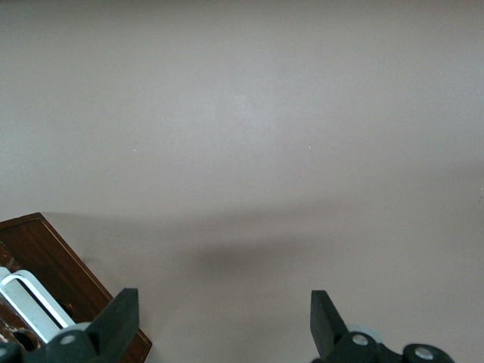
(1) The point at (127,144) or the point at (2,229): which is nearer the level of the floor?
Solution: the point at (127,144)
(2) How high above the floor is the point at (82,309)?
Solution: 84 mm
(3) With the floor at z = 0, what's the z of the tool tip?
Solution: 410 mm
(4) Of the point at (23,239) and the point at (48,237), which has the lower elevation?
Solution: the point at (48,237)
